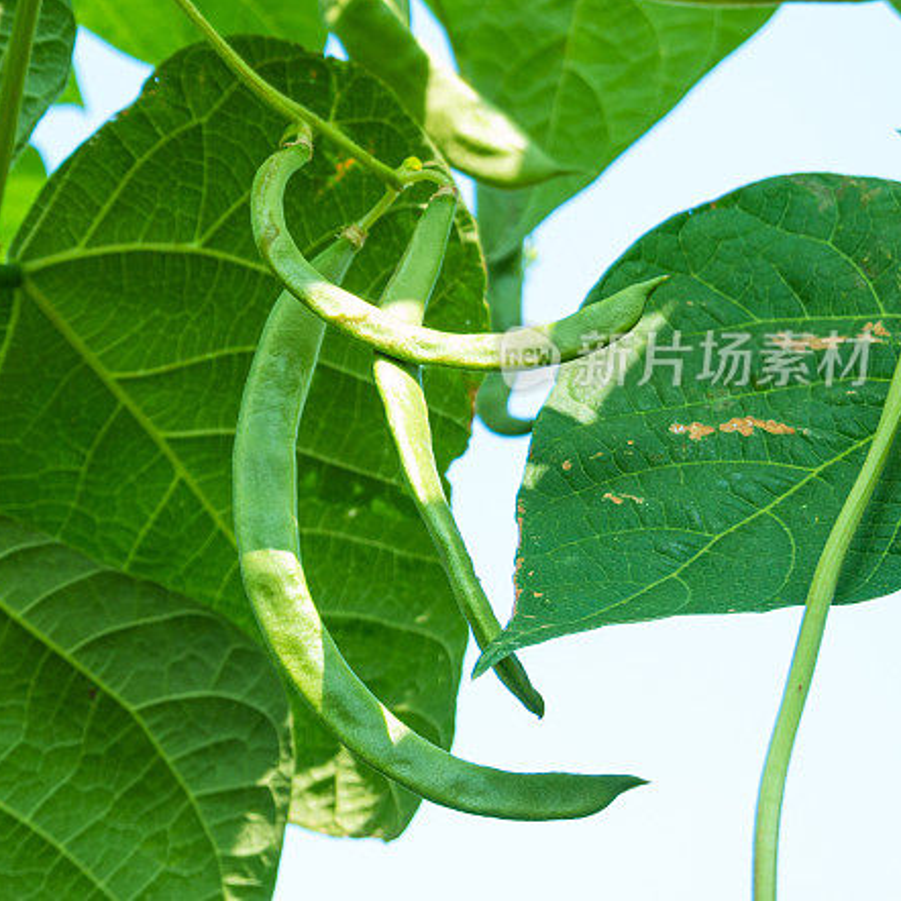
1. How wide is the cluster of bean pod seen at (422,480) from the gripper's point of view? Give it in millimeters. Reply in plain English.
The cluster of bean pod seen at (422,480) has a width of 69 millimeters.
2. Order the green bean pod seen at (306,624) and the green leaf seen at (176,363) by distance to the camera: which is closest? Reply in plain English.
In the depth comparison of the green bean pod seen at (306,624) and the green leaf seen at (176,363), the closer one is the green bean pod.
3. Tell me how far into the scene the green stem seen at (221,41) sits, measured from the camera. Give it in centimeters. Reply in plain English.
Along the camera's viewing axis, the green stem seen at (221,41) is 40.4 centimeters out.
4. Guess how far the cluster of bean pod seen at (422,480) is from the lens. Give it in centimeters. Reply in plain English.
The cluster of bean pod seen at (422,480) appears at a camera distance of 34.3 centimeters.
